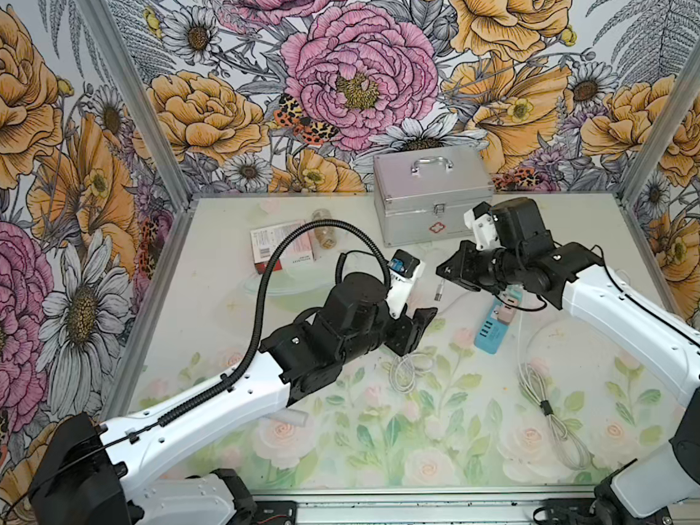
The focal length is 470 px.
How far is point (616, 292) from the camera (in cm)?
54.7
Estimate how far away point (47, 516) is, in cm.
43.3
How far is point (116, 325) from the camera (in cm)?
97.7
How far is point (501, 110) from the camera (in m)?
1.080
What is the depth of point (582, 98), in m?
1.052
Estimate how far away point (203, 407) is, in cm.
47.3
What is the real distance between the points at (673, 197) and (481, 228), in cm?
60.7
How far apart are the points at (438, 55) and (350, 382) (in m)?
0.690
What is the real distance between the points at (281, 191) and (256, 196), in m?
0.073
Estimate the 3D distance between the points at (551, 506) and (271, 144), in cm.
95.4
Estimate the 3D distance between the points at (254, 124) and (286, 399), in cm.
75.6
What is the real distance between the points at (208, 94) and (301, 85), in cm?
21.1
